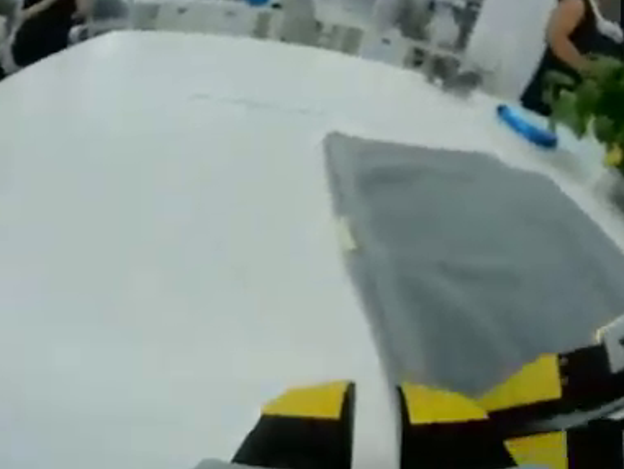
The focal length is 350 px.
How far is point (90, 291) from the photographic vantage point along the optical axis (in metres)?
0.17

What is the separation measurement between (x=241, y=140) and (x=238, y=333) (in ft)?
0.75

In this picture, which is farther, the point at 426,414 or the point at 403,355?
the point at 403,355

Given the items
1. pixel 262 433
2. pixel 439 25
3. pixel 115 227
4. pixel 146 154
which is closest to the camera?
pixel 262 433

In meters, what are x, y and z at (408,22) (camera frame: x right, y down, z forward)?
(0.852, -2.058, 2.814)

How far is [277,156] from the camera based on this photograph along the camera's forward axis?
327mm

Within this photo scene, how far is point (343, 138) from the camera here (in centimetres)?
39.0

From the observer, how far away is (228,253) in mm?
214

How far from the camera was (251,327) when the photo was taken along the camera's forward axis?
0.17m

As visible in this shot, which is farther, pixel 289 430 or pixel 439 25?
pixel 439 25

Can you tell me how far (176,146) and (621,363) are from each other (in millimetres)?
364

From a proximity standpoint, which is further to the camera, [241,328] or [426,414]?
[241,328]

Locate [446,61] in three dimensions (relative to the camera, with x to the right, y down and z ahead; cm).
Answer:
(35.1, -47.9, 81.8)

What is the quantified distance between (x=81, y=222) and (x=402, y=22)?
11.337 feet

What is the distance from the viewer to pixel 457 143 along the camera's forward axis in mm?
484

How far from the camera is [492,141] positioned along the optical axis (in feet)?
1.81

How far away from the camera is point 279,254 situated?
22.1 cm

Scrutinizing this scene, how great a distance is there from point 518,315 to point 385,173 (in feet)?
0.63

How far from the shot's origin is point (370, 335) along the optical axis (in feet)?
0.60

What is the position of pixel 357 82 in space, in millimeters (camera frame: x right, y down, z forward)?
(86, -311, 662)

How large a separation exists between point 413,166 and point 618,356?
0.991ft

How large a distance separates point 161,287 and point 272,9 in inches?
100.88

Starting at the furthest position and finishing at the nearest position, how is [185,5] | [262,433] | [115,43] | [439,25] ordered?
[439,25] → [185,5] → [115,43] → [262,433]
